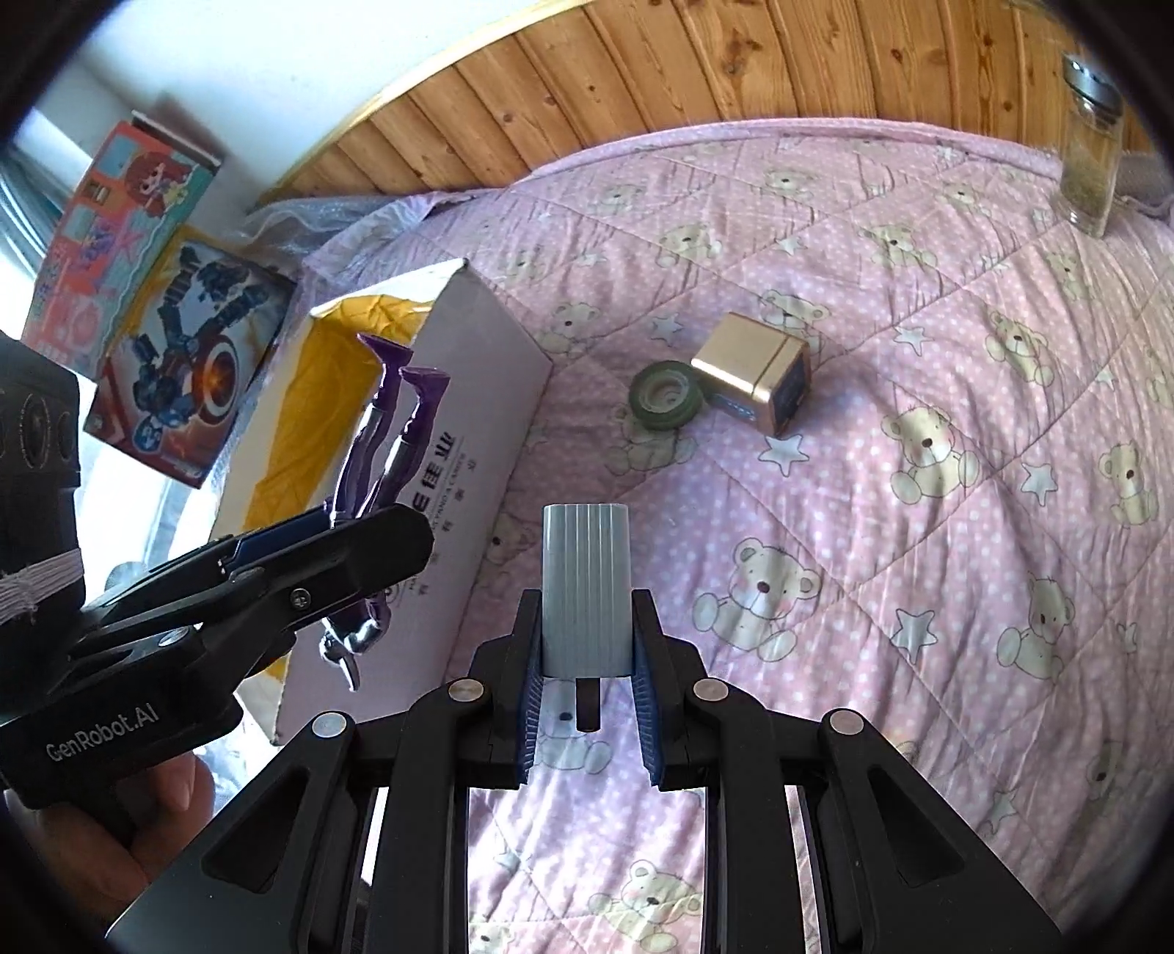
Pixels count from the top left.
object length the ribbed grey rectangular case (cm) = 4.1
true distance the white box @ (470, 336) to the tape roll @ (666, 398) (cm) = 13.0
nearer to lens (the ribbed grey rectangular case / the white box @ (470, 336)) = ribbed grey rectangular case
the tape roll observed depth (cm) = 28.7
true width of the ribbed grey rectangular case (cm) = 2.1
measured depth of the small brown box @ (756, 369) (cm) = 21.7
